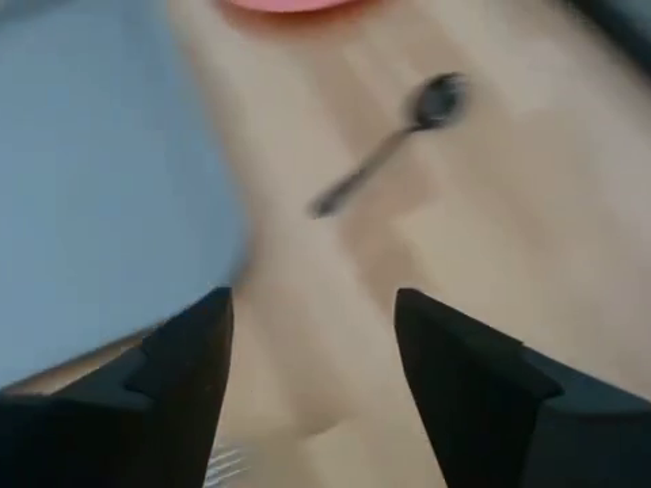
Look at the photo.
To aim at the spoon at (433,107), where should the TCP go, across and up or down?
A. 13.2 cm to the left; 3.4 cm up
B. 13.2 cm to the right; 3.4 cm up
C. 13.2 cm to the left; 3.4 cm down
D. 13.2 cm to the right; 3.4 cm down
B

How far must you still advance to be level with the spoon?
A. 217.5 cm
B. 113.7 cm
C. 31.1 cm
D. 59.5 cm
C

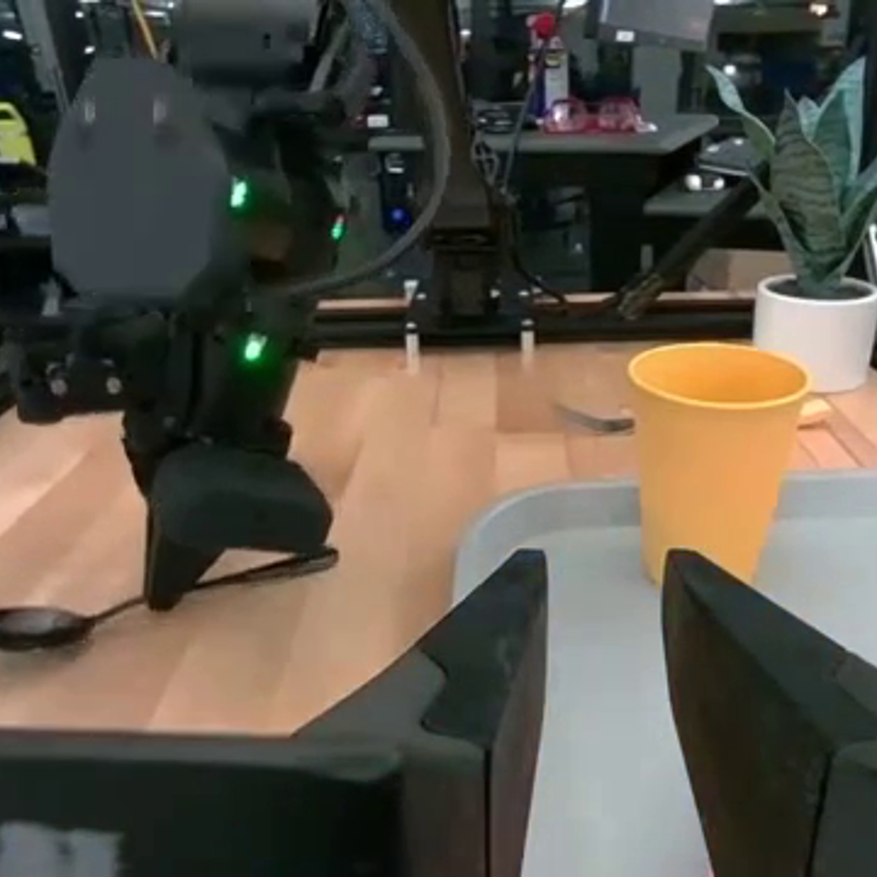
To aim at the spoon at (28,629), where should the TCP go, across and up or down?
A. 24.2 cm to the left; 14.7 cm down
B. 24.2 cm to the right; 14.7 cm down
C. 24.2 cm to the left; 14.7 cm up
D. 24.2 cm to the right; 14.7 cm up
A

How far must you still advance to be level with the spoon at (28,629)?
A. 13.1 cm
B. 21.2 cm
B

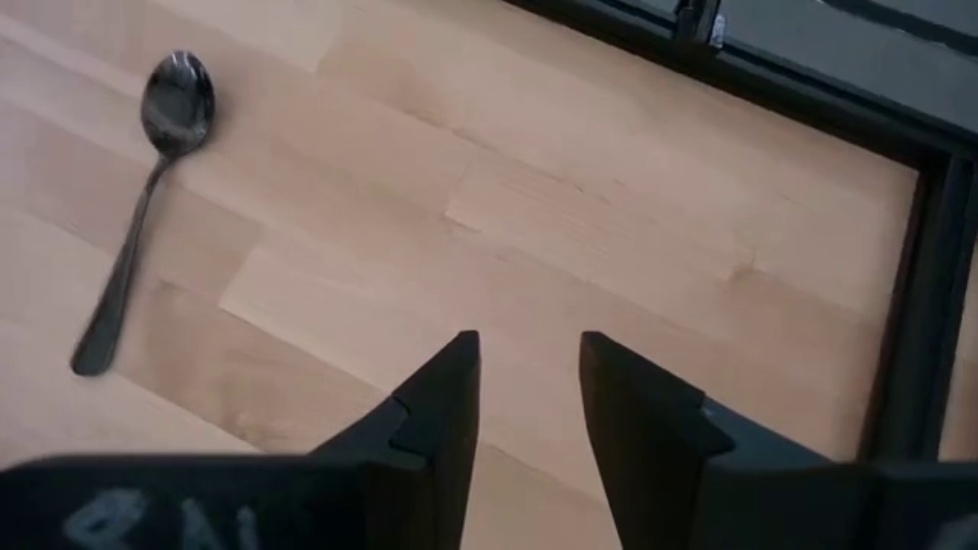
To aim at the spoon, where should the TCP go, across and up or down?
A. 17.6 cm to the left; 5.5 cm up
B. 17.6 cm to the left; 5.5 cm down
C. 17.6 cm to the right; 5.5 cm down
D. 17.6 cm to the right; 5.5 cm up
A

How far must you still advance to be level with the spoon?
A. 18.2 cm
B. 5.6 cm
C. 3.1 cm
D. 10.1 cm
A

